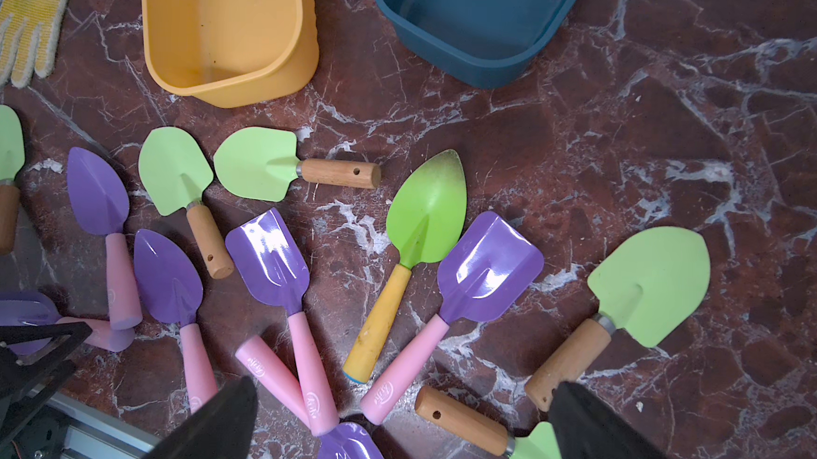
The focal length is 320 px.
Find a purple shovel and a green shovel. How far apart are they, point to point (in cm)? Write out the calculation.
Purple shovel: at (491, 266), depth ~ 28.6 cm
Green shovel: at (647, 284), depth ~ 27.4 cm
Gap in the image plane ~ 13.3 cm
Depth gap = 28.6 - 27.4 = 1.2 cm
Distance = sqrt(gap in the image plane**2 + depth gap**2) = sqrt(13.3**2 + 1.2**2) = 13.4 cm
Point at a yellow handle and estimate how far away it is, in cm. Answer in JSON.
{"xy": [372, 336], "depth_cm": 28.0}
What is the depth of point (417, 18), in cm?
32.7
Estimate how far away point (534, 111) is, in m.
0.304
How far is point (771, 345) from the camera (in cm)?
25.7
